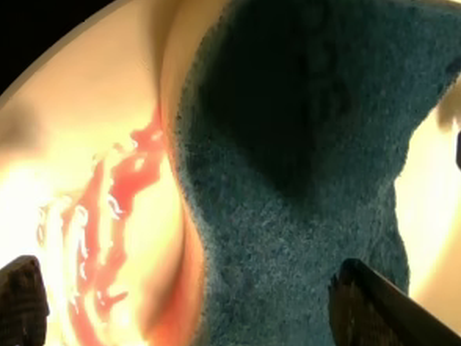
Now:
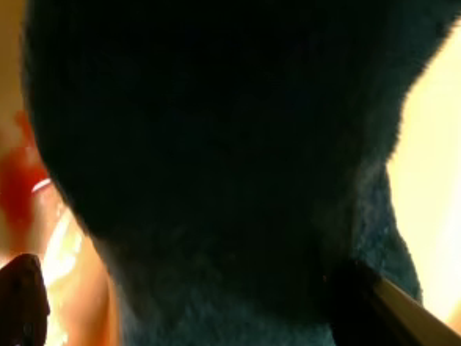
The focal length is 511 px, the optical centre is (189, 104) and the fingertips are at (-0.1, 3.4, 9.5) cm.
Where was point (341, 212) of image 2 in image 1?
[369, 211]
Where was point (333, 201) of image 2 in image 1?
[366, 202]
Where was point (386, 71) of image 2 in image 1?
[406, 117]
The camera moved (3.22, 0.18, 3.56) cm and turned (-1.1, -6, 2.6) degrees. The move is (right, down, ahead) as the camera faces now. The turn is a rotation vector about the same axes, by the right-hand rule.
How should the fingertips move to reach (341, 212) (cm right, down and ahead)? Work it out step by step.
In image 1: (369, 211)
Lens distortion: small
Corrected for the turn = (369, 211) rotated by (1.1, 6, -2.6) degrees = (436, 195)
Parallax in x = 436 - 341 = 95 px
Pixels from centre = 436 - 189 = 247 px
Depth = (focal length * move right - pixels from centre * move ahead) / parallax = (511 * 3.22 - 247 * 3.56) / 95 = (1645.42 - 879.32) / 95 = 766.1 / 95 = 8.1 cm
Right of the camera = (x - centre x) * depth / focal length = (341 - 189) * 8.1 / 511 = 2.4 cm
Down from the camera = (y - centre y) * depth / focal length = (212 - 104) * 8.1 / 511 = 1.7 cm
From the fingertips = (right, down, depth) - fingertips = (2.4, 1.7, 8.1) - (-0.1, 3.4, 9.5) = (2.5, -1.7, -1.4) cm
Between the fingers? no
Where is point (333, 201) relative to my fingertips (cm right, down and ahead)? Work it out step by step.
In image 1: (366, 202)
Lens distortion: small
Corrected for the turn = (366, 202) rotated by (1.1, 6, -2.6) degrees = (432, 186)
Parallax in x = 432 - 333 = 99 px
Pixels from centre = 432 - 189 = 243 px
Depth = (focal length * move right - pixels from centre * move ahead) / parallax = (511 * 3.22 - 243 * 3.56) / 99 = (1645.42 - 865.08) / 99 = 780.34 / 99 = 7.9 cm
Right of the camera = (x - centre x) * depth / focal length = (333 - 189) * 7.9 / 511 = 2.2 cm
Down from the camera = (y - centre y) * depth / focal length = (201 - 104) * 7.9 / 511 = 1.5 cm
From the fingertips = (right, down, depth) - fingertips = (2.2, 1.5, 7.9) - (-0.1, 3.4, 9.5) = (2.3, -1.9, -1.6) cm
Between the fingers? no
